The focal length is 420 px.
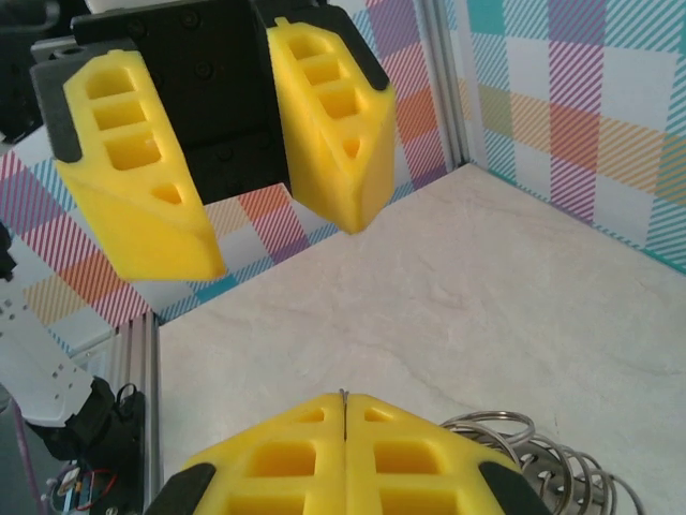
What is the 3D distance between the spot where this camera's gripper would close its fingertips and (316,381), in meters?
0.512

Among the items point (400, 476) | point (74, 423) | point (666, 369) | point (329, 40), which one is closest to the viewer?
point (400, 476)

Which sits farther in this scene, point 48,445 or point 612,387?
point 48,445

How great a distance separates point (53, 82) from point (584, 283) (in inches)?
24.19

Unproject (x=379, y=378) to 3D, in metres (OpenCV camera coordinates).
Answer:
(0.055, 0.157, 0.555)

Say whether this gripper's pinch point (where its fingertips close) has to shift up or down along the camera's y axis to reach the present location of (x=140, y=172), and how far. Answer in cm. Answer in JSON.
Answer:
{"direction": "up", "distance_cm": 5.4}

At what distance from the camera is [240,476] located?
0.201 feet

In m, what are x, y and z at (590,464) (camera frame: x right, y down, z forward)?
(0.245, 0.199, 0.405)

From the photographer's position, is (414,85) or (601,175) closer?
(601,175)

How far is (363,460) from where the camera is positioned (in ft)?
0.210

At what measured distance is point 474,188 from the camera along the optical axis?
80.6cm

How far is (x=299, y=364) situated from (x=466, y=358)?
0.781ft

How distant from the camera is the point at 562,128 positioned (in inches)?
24.38

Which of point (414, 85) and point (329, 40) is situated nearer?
point (329, 40)

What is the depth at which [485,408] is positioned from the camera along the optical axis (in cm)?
47.9

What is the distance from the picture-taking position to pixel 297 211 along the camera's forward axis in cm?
86.0

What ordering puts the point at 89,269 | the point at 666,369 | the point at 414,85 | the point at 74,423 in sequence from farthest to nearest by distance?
the point at 414,85
the point at 89,269
the point at 74,423
the point at 666,369

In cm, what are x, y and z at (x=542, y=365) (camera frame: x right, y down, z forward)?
(24.2, 12.6, 49.5)

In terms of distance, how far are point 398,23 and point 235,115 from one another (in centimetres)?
71.6

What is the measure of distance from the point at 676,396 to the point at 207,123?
0.513m

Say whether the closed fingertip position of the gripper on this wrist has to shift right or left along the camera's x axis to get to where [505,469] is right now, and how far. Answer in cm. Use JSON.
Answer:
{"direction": "right", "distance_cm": 2.3}

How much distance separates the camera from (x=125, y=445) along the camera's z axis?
0.566 metres

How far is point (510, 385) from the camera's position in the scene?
1.605ft

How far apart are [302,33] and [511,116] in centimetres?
69.1

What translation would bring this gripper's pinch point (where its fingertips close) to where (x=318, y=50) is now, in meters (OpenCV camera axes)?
(-0.007, -0.095, 0.029)

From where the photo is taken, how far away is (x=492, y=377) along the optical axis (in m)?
0.505

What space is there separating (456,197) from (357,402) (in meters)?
0.762
